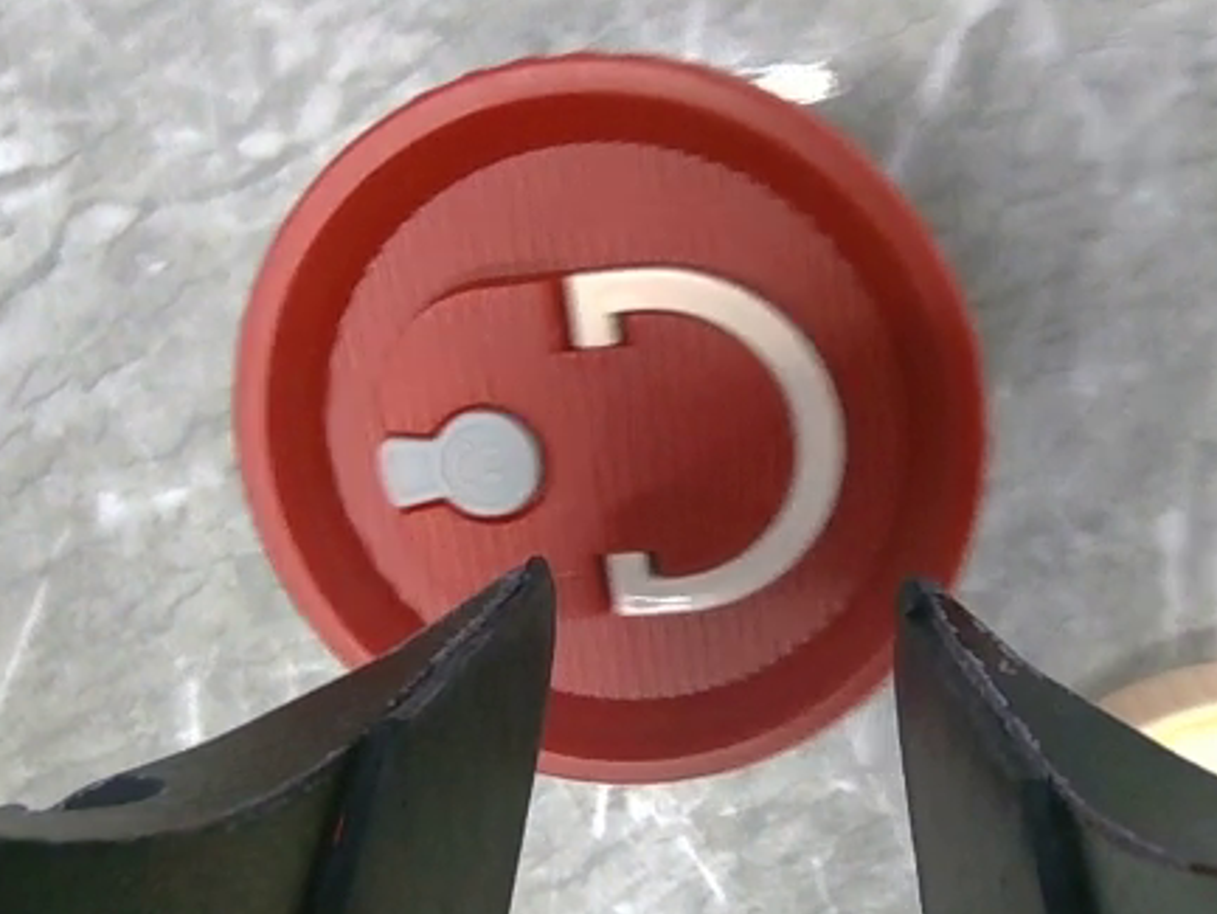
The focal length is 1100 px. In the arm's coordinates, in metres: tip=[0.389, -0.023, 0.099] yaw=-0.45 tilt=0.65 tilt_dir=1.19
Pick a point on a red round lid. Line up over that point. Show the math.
Red round lid: pixel (605, 316)
Going straight down, the gripper lands at: (738, 545)
Gap right in the image ≈ -0.019 m
Gap up in the image ≈ 0.035 m
Image right, in the arm's axes = (cos(yaw), sin(yaw)) = (cos(-0.45), sin(-0.45)) = (0.900, -0.435)
Image up, in the arm's axes = (-sin(yaw), cos(yaw)) = (0.435, 0.900)
Move = gap right * image right + gap up * image up = -0.019 * (0.900, -0.435) + 0.035 * (0.435, 0.900) = (-0.002, 0.040) m
Goal = tip + move = (0.389, -0.023) + (-0.002, 0.040) = (0.387, 0.017) m
Distance to move = sqrt((-0.002)^2 + 0.040^2) = 0.040 m
Lined up before the move (within 0.02 m)? 0.040 >= 0.02, so no
